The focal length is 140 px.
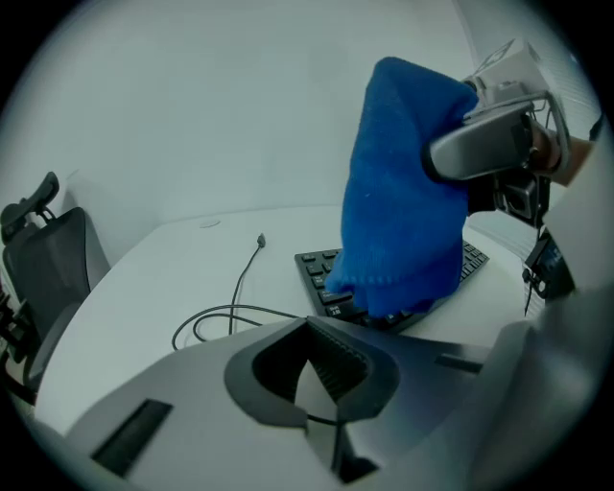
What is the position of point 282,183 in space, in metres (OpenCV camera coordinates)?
(-0.080, -0.203, 0.441)

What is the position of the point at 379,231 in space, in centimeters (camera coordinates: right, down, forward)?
(4.4, -0.9, 8.2)

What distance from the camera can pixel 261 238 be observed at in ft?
0.814

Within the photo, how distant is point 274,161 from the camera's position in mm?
403

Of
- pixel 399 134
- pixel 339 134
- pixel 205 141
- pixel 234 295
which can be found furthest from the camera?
pixel 339 134

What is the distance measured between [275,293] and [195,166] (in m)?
0.447

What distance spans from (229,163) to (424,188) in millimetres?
470

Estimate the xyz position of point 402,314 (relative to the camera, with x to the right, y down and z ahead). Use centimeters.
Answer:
(8.8, 6.3, 11.3)

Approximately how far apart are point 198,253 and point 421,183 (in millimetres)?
307

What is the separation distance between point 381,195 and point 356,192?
0.015 metres

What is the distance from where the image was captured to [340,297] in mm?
130

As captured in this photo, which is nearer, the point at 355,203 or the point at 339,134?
the point at 355,203

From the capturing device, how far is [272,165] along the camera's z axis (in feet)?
1.335

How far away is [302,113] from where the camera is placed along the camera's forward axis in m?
0.355

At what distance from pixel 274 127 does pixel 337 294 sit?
1.564 feet

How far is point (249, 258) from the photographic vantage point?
0.710ft

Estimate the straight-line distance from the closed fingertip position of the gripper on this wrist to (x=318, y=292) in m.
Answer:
0.029

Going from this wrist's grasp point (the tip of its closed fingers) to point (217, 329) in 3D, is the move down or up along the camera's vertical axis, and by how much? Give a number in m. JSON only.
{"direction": "down", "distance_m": 0.024}

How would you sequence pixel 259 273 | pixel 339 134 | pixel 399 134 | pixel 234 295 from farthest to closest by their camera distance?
pixel 339 134 → pixel 259 273 → pixel 234 295 → pixel 399 134

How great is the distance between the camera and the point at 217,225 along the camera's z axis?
0.333 meters

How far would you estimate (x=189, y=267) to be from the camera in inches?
7.38

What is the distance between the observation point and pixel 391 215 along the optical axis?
0.077m

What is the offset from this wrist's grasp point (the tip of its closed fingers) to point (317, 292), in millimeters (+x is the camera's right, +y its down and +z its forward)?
(2, -8, 27)

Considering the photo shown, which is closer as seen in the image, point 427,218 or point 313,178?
point 427,218

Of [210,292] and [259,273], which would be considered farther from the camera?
[259,273]

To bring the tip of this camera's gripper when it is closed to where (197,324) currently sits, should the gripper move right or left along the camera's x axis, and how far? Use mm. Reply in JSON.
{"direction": "left", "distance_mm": 116}

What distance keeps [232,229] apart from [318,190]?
0.315m
